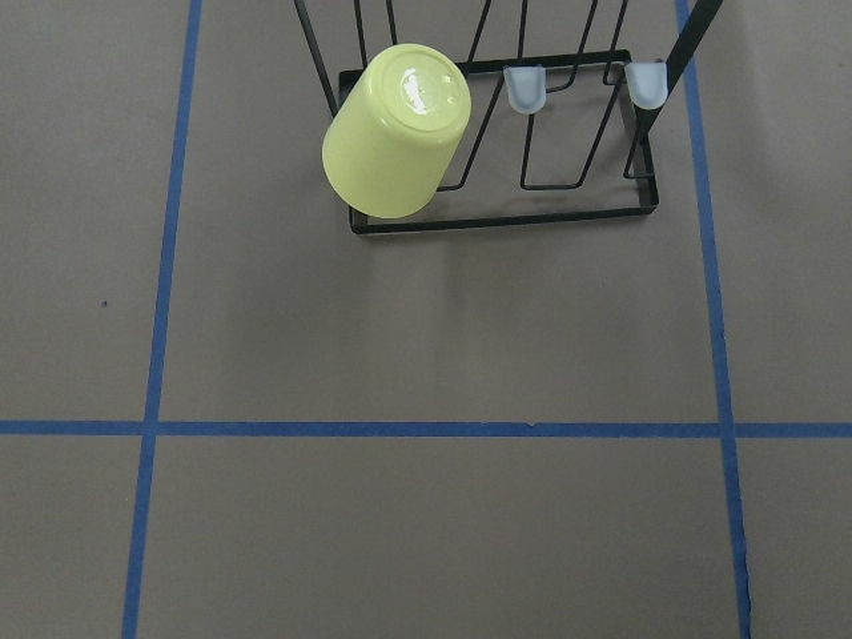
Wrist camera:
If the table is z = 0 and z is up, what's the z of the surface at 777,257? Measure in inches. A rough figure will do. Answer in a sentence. It's 0 inches up.
